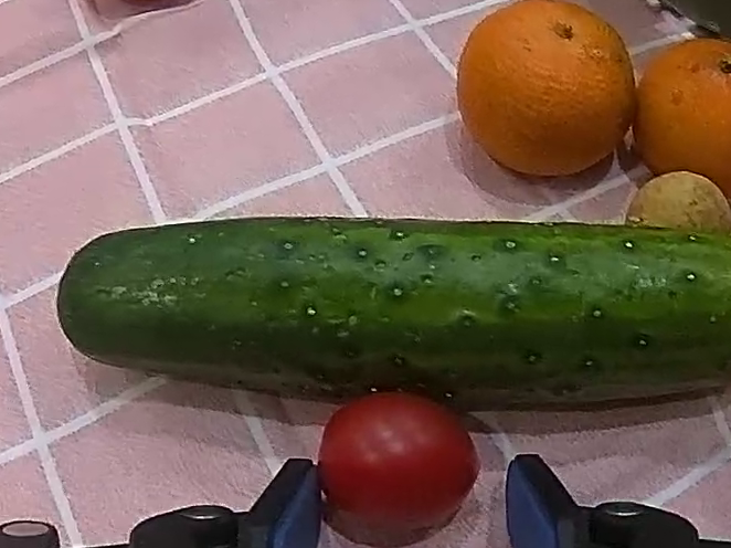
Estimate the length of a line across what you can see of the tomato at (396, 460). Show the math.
Real span: about 3.0 cm
Endpoints: (382, 392), (414, 539)
Span in pixels = sqrt((414 - 382)^2 + (539 - 392)^2) = 150 px
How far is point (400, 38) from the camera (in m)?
0.24
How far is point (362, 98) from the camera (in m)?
0.23
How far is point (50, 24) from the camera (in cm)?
23.8
